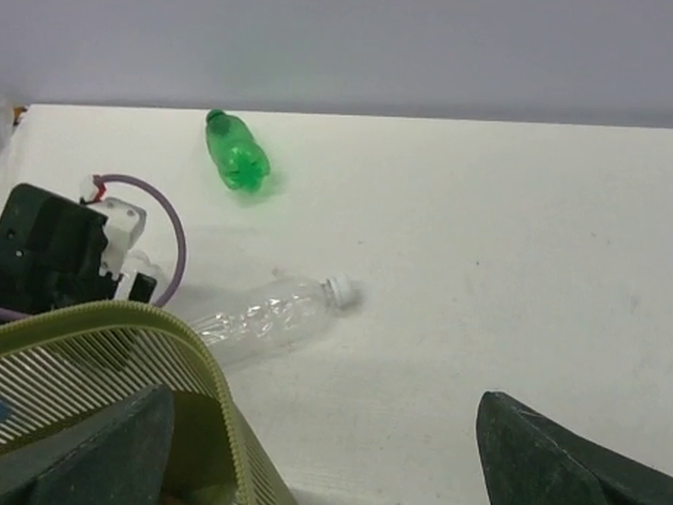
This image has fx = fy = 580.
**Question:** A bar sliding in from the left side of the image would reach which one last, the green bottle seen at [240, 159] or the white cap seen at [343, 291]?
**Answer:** the white cap

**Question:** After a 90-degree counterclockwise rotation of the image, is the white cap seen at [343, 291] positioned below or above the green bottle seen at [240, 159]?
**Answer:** above

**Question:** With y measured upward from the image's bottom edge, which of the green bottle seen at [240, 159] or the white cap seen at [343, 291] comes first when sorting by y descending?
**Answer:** the green bottle

